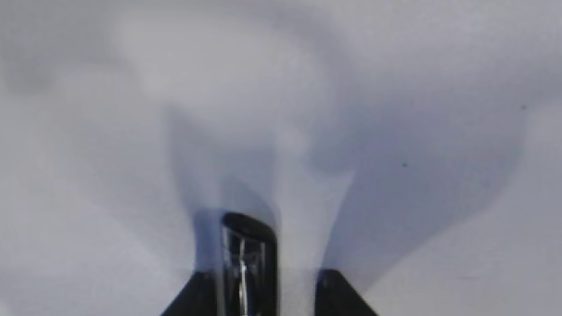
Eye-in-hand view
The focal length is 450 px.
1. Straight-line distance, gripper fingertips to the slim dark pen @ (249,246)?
Measured at the fingertips, my distance to the slim dark pen @ (249,246) is 2.0 cm.
